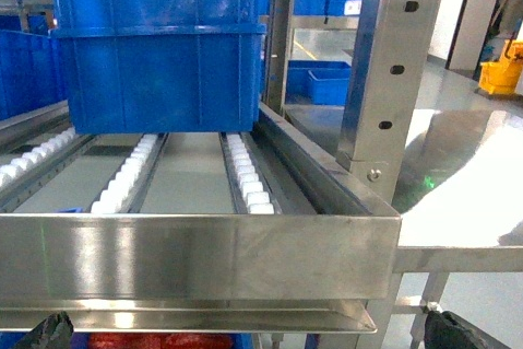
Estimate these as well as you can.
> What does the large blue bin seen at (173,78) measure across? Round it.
Somewhere near 16 cm.
